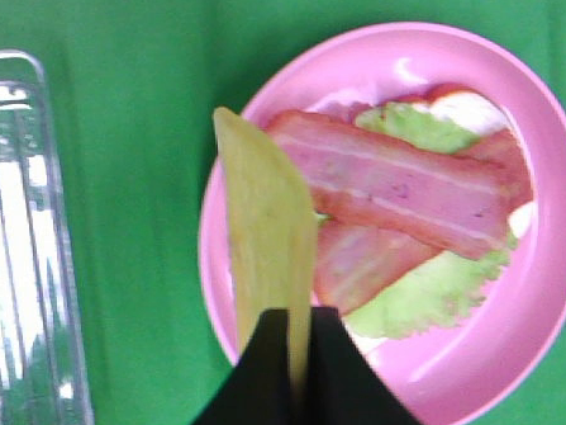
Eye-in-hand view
> Is the separation between the spot at x=337, y=294 and the camera under 4.7 in? Yes or no?
No
> What's the depth of the spot at x=361, y=171 in this frame, in inches?
The spot at x=361, y=171 appears at a camera distance of 11.6 in.
> How far back from the lens is the spot at x=446, y=308, in inches?
The spot at x=446, y=308 has a depth from the camera of 12.6 in.
> Is distance camera to the spot at x=393, y=9 smaller than 19 in? Yes or no?
Yes
> distance from camera to the spot at x=55, y=373, in inches?
Along the camera's viewing axis, the spot at x=55, y=373 is 11.7 in out.
> Not the pixel distance, the real one: how far is the spot at x=55, y=373 from the spot at x=283, y=29, in inches?
Measured in 3D, the distance from the spot at x=55, y=373 to the spot at x=283, y=29 is 7.7 in.
